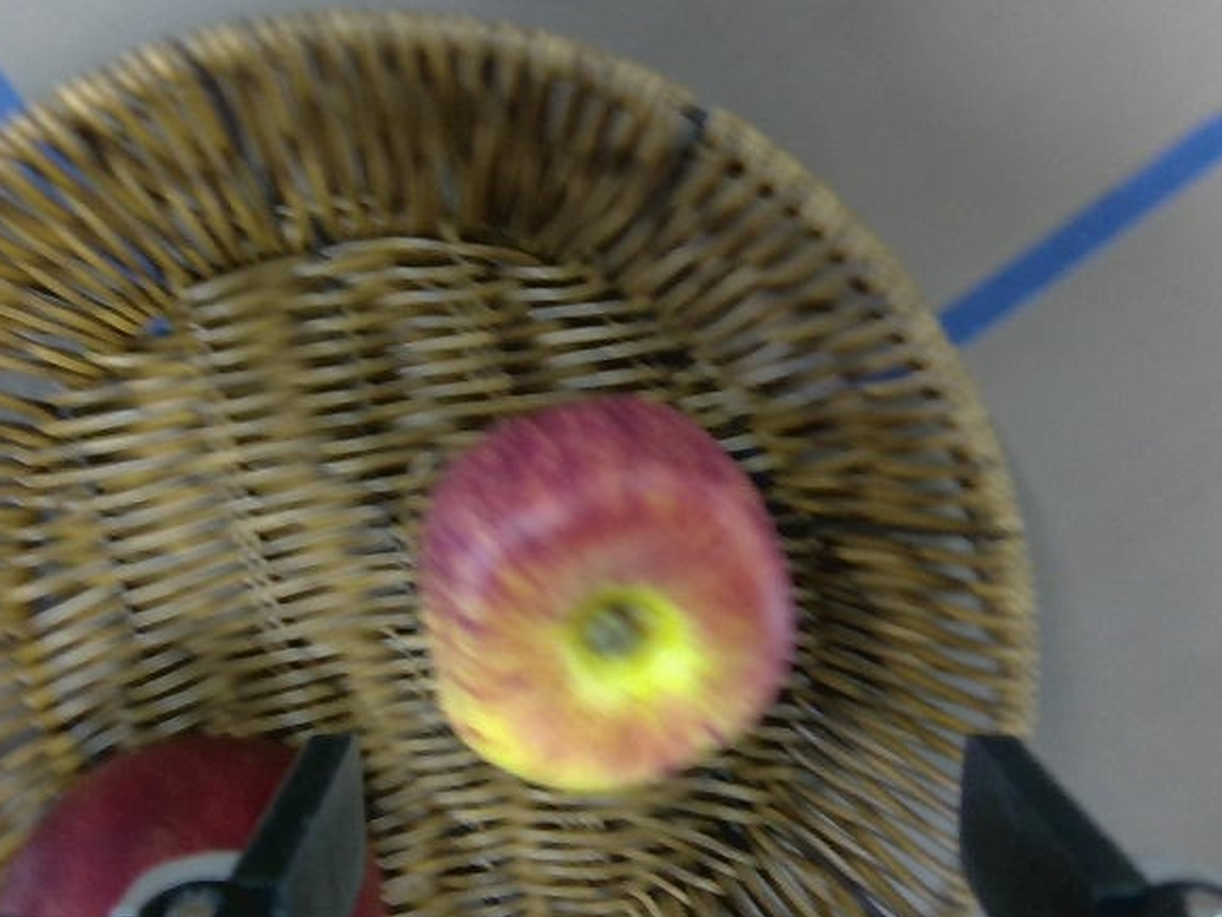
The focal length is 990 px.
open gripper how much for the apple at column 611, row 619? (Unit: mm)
62 mm

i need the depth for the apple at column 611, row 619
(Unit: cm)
16.2 cm

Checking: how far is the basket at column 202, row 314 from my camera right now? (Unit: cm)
21.4 cm

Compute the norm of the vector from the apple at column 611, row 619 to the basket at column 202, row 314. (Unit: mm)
116 mm

